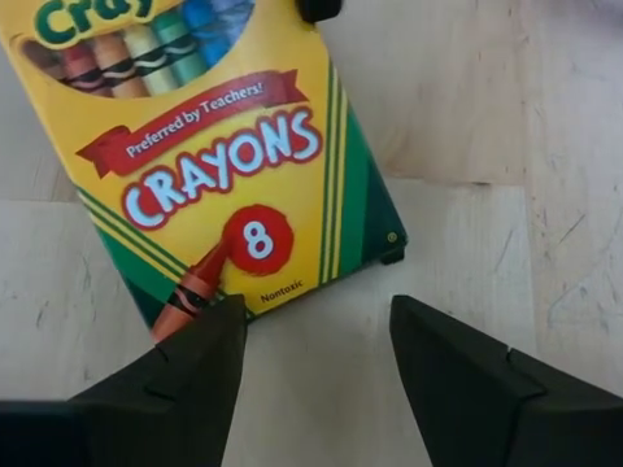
[request] Estimate the sideways and vertical offset of the crayon box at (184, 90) from the gripper's line of sight. [inches] Leave out the unit. Use signs: + is left and down.
[reply] +1.3, -2.1
[request] I want to know how far the crayon box is from the camera. [inches] Leave out the unit.
[reply] 3.8
